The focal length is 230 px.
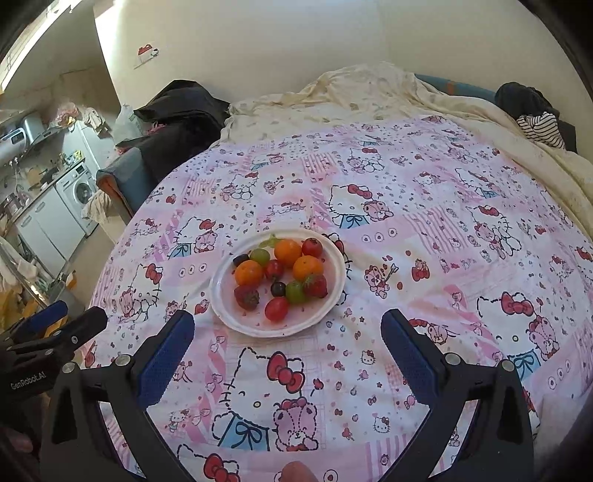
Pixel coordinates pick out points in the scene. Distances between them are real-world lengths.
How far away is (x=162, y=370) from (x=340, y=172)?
1.686ft

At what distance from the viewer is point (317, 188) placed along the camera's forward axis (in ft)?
1.58

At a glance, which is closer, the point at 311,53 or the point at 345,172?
the point at 345,172

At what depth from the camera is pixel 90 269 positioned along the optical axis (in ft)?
4.73

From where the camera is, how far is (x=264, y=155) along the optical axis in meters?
0.70

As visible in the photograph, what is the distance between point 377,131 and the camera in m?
0.69

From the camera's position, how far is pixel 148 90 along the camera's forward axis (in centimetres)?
113.7

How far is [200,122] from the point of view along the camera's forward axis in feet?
3.36

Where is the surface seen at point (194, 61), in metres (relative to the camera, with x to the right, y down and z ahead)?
(-0.643, -1.275, 1.086)

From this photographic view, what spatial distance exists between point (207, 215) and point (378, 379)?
45.5cm

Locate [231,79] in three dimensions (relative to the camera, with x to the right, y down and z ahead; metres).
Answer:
(-0.390, -1.160, 1.239)

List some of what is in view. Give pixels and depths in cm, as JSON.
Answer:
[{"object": "patterned bedspread", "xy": [408, 230], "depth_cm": 32.3}, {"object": "plate", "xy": [226, 308], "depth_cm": 30.8}]

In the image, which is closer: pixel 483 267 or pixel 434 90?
pixel 483 267

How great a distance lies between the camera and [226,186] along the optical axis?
1.877 feet

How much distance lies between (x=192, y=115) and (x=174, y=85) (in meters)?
0.41

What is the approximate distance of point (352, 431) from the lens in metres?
0.16

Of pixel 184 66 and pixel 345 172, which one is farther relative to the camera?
pixel 184 66

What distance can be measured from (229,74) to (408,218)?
155.4 cm
